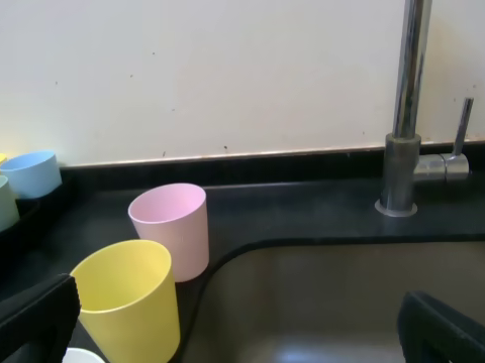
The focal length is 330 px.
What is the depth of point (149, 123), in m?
0.501
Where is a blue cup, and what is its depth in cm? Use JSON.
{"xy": [31, 170], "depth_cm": 46.4}
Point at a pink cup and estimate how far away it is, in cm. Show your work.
Position in the image: (155, 208)
Edge pixels: (139, 235), (207, 231)
Size in the image = sqrt((207 - 139)**2 + (235 - 231)**2) = 68 px
Physical size ~ 6.6 cm
Depth = focal length * physical size / size in the image = 330 * 6.6 / 68 = 32.0 cm
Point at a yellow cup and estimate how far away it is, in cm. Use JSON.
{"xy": [123, 276], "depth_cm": 26.7}
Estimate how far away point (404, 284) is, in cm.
38.1
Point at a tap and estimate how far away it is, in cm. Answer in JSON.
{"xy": [408, 167], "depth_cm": 36.8}
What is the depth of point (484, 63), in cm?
42.0
